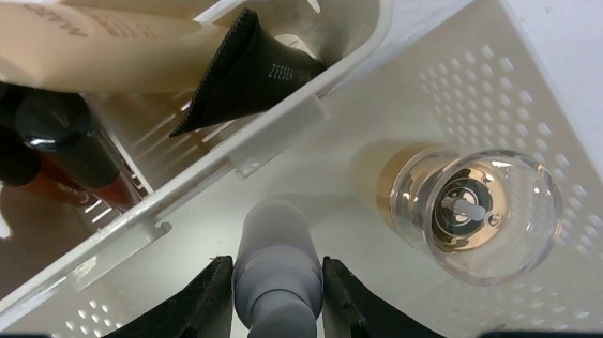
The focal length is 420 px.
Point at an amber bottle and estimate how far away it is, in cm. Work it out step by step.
Pixel: (463, 204)
Endpoints: (446, 271), (460, 144)
Apparent span = √((460 − 446)² + (271 − 144)²) = 128 px
Actual span ≈ 3.4 cm
Distance = focal length × actual span / apparent span = 420 × 3.4 / 128 = 11.2 cm
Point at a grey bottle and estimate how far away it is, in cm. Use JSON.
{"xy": [279, 322], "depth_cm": 10.8}
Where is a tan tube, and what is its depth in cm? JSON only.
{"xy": [78, 28], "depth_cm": 7.4}
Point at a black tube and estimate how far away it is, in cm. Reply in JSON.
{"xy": [250, 75], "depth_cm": 8.6}
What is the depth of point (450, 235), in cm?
12.1
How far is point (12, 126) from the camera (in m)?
0.088
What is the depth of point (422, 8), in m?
0.206
